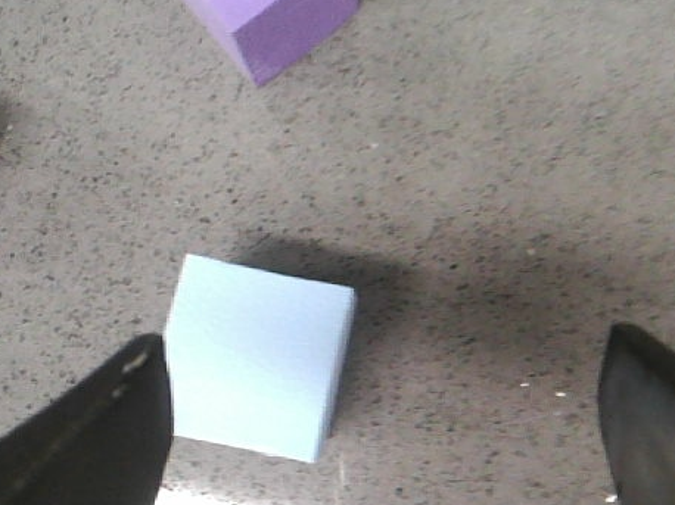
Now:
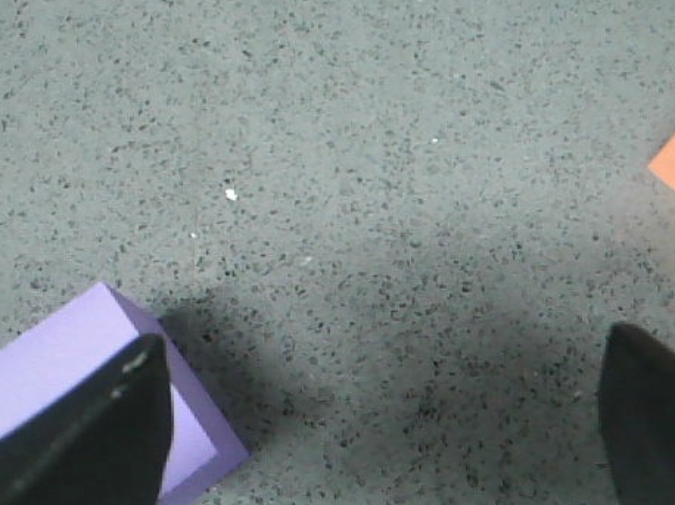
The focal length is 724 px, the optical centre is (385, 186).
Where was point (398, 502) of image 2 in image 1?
out of view
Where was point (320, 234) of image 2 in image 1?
out of view
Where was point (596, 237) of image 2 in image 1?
out of view
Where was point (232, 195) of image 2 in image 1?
out of view
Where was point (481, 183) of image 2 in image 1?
out of view
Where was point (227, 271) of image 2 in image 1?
out of view
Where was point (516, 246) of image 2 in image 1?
out of view
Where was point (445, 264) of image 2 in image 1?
out of view
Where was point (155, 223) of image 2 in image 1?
out of view
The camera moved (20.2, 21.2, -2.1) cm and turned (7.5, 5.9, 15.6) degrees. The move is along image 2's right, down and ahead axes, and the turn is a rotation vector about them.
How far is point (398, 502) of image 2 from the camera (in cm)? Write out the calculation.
Same point in image 1: out of view, so can't triangulate
Depth ≈ 24.7 cm
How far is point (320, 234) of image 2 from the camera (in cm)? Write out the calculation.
Same point in image 1: out of view, so can't triangulate
Depth ≈ 27.8 cm
